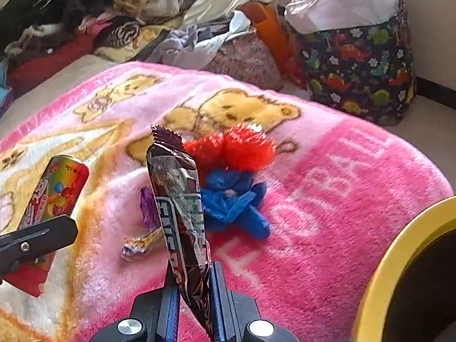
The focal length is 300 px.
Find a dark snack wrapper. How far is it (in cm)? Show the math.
Pixel: (173, 174)
Endpoints: (164, 236), (204, 227)
Size in pixels = √((204 − 164)² + (236 − 227)²) = 41 px
True size ≈ 1.5 cm
Depth = focal length × true size / size in pixels = 300 × 1.5 / 41 = 11.0 cm
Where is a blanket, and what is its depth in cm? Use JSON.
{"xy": [345, 183], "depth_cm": 26.0}
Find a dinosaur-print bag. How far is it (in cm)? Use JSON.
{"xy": [359, 72], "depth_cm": 91.5}
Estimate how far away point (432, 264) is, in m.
0.181
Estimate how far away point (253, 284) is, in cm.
22.1
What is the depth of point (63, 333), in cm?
22.7
